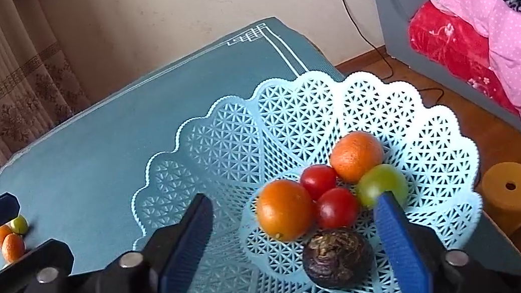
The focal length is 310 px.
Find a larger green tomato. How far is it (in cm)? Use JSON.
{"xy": [382, 179], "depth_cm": 18.3}
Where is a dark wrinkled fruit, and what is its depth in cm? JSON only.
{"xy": [337, 259], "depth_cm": 15.0}
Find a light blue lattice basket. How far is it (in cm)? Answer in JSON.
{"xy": [250, 286], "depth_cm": 16.3}
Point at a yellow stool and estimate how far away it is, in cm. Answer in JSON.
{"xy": [510, 186], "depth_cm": 73.8}
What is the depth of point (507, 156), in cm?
96.1
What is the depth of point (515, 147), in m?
0.97
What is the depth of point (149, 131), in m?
0.40
